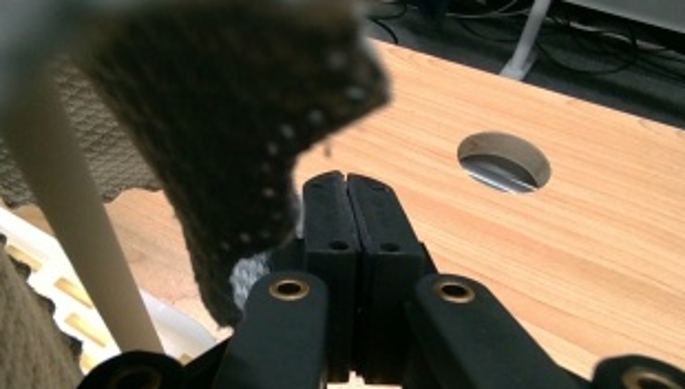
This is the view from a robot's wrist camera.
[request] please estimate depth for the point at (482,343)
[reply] Approximately 0.062 m.
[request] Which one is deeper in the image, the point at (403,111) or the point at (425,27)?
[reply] The point at (425,27).
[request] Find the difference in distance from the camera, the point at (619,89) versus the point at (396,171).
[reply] Approximately 1.254 m.
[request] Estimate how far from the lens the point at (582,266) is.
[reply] Approximately 0.225 m.
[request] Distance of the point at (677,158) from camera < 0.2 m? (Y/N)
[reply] N.
